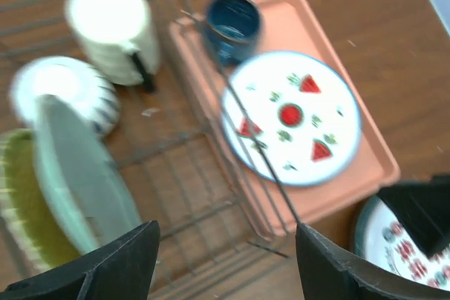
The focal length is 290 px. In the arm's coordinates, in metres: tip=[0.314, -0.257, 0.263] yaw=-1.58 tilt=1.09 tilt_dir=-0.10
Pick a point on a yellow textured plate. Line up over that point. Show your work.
Yellow textured plate: pixel (33, 228)
Going straight down, the gripper lands at: (203, 242)
Gap right in the image ≈ -0.128 m
Gap up in the image ≈ 0.005 m
Image right, in the arm's axes = (cos(yaw), sin(yaw)) = (cos(-1.58), sin(-1.58)) = (-0.009, -1.000)
Image up, in the arm's axes = (-sin(yaw), cos(yaw)) = (1.000, -0.009)
Move = gap right × image right + gap up × image up = -0.128 × (-0.009, -1.000) + 0.005 × (1.000, -0.009) = (0.006, 0.128) m
New position = tip + move = (0.314, -0.257) + (0.006, 0.128) = (0.320, -0.129) m
Distance to move = √(0.006² + 0.128²) = 0.128 m
Lined up to begin with (within 0.02 m)? 0.128 ≥ 0.02, so no
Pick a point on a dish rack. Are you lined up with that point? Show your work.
Dish rack: pixel (215, 252)
Going straight down, the gripper lands at: (203, 242)
Gap right in the image ≈ 0.017 m
Gap up in the image ≈ -0.012 m
Image right, in the arm's axes = (cos(yaw), sin(yaw)) = (cos(-1.58), sin(-1.58)) = (-0.009, -1.000)
Image up, in the arm's axes = (-sin(yaw), cos(yaw)) = (1.000, -0.009)
Move = gap right × image right + gap up × image up = 0.017 × (-0.009, -1.000) + (-0.012) × (1.000, -0.009) = (-0.012, -0.017) m
New position = tip + move = (0.314, -0.257) + (-0.012, -0.017) = (0.302, -0.274) m
Distance to move = √((-0.012)² + (-0.017)²) = 0.021 m
Lined up (within 0.02 m)? 0.021 ≥ 0.02, so no
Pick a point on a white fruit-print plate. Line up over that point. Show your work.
White fruit-print plate: pixel (302, 109)
Going straight down, the gripper lands at: (203, 242)
Gap right in the image ≈ 0.139 m
Gap up in the image ≈ 0.192 m
Image right, in the arm's axes = (cos(yaw), sin(yaw)) = (cos(-1.58), sin(-1.58)) = (-0.009, -1.000)
Image up, in the arm's axes = (-sin(yaw), cos(yaw)) = (1.000, -0.009)
Move = gap right × image right + gap up × image up = 0.139 × (-0.009, -1.000) + 0.192 × (1.000, -0.009) = (0.191, -0.141) m
New position = tip + move = (0.314, -0.257) + (0.191, -0.141) = (0.505, -0.398) m
Distance to move = √(0.191² + (-0.141)²) = 0.237 m
Lined up to begin with (within 0.02 m)? 0.237 ≥ 0.02, so no
